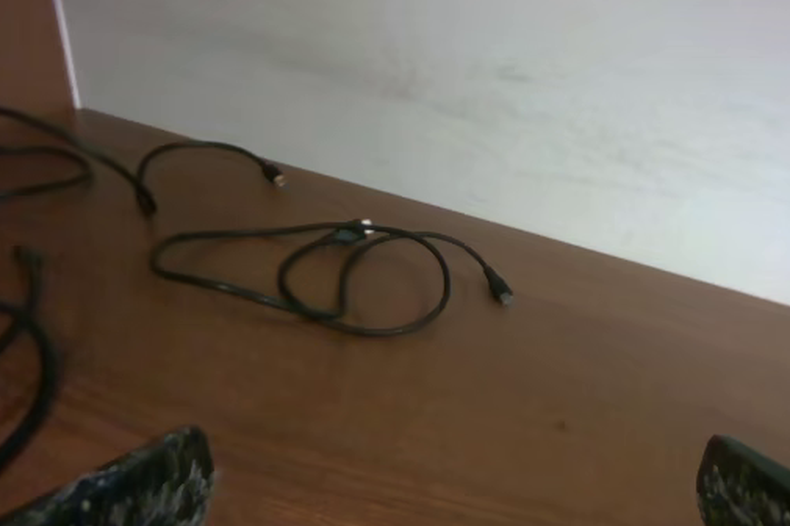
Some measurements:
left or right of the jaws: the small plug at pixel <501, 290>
right

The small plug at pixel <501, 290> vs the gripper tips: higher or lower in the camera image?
higher

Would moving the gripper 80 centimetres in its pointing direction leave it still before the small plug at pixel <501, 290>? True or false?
false

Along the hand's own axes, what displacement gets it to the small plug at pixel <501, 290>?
right: 3.3 centimetres, then down: 15.0 centimetres, then forward: 35.8 centimetres

